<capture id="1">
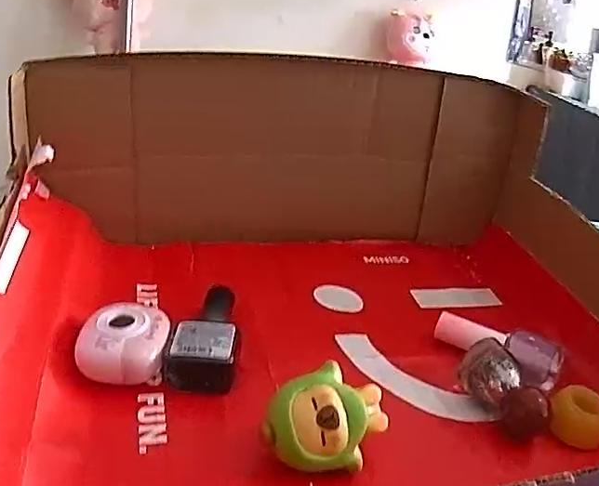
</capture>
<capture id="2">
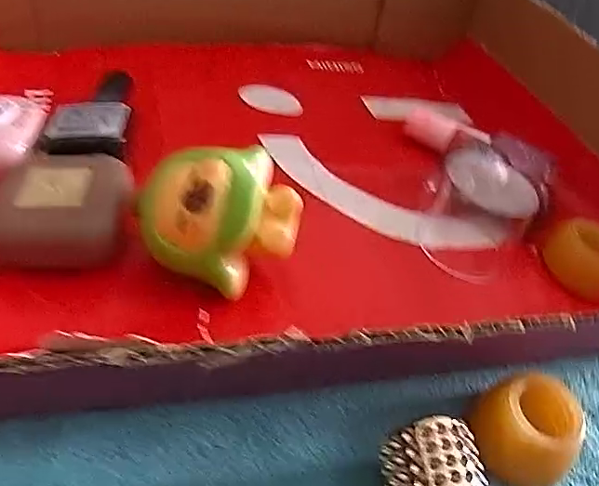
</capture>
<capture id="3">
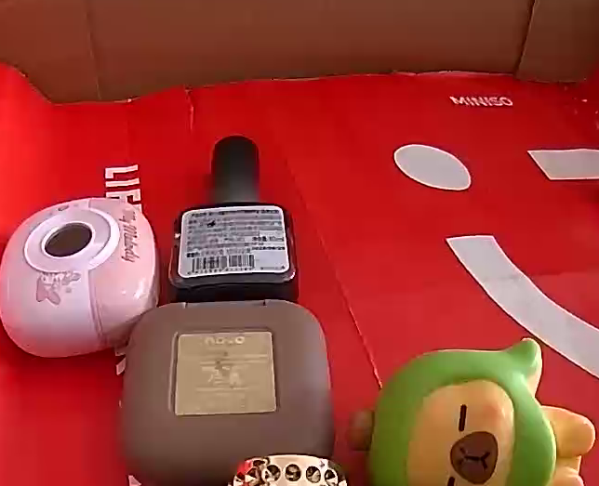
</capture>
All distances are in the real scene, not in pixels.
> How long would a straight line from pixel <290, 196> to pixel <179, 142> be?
Around 5.6 centimeters, point to point.
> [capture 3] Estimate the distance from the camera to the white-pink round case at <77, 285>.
That's 13.7 centimeters.
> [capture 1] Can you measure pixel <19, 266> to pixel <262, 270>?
They're about 15.9 centimeters apart.
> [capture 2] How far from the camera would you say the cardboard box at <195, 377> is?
The camera is 12.7 centimeters from the cardboard box at <195, 377>.
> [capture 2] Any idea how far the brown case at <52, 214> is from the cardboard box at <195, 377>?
It comes to 8.1 centimeters.
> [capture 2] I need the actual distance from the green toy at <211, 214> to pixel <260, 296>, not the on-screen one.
Around 3.5 centimeters, point to point.
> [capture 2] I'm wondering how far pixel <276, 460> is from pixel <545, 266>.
~15.1 centimeters
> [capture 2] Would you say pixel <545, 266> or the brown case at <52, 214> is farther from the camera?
It's pixel <545, 266>.
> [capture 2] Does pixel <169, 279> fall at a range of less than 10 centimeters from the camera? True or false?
false
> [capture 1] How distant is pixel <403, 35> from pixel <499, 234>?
Close to 108.8 centimeters.
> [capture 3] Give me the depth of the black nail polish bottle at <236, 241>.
15.6 centimeters.
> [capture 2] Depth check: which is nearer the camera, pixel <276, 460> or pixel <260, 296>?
Pixel <276, 460>, it seems.
